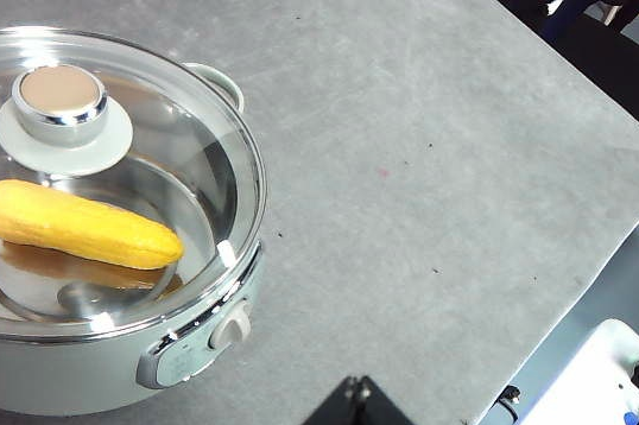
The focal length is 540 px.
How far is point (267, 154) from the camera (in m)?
0.568
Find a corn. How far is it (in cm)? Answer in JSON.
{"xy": [24, 213], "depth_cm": 35.5}
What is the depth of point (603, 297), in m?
1.727
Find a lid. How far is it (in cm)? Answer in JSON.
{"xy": [153, 143], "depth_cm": 41.9}
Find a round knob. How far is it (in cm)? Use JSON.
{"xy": [61, 100], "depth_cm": 28.8}
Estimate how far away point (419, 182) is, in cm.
62.1
